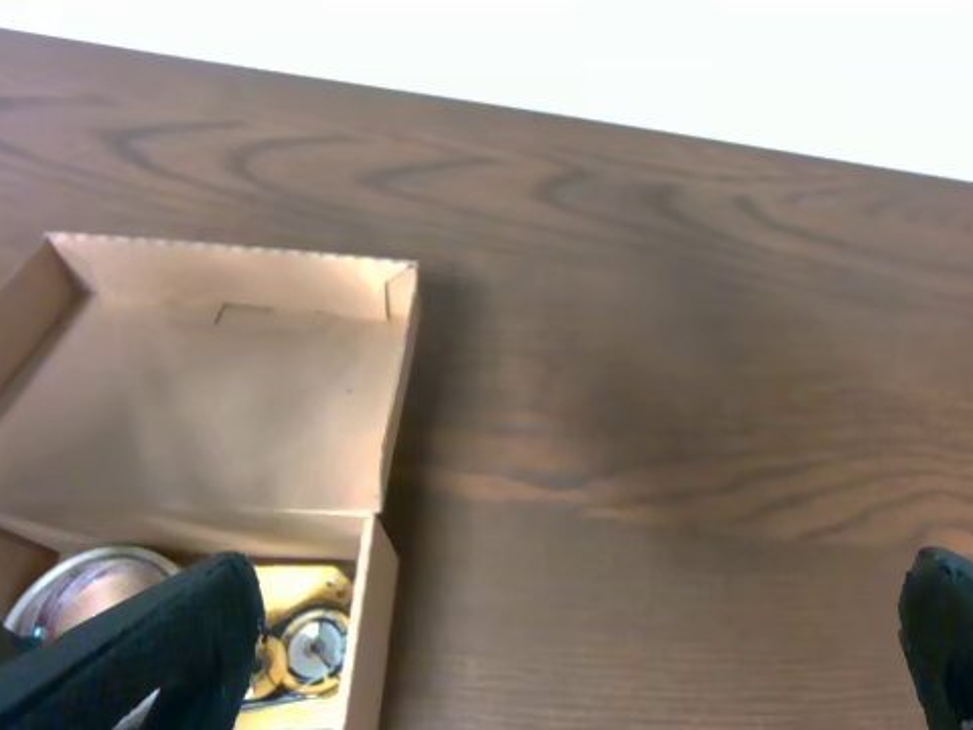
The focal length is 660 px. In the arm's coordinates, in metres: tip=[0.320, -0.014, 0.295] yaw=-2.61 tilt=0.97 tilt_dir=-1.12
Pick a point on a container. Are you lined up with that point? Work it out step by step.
Container: at (217, 406)
Where the gripper would land if lowered vertically: (514, 711)
Offset right in the picture ≈ -0.159 m
Offset up in the picture ≈ 0.130 m
Picture right, in the arm's axes = (cos(yaw), sin(yaw)) = (cos(-2.61), sin(-2.61)) = (-0.862, -0.507)
Picture up, in the arm's axes = (-sin(yaw), cos(yaw)) = (0.507, -0.862)
Move = offset right × picture right + offset up × picture up = -0.159 × (-0.862, -0.507) + 0.130 × (0.507, -0.862) = (0.203, -0.031) m
Goal = tip + move = (0.320, -0.014) + (0.203, -0.031) = (0.523, -0.045) m
Distance to move = √(0.203² + (-0.031)²) = 0.205 m
Lined up (within 0.02 m)? 0.205 ≥ 0.02, so no
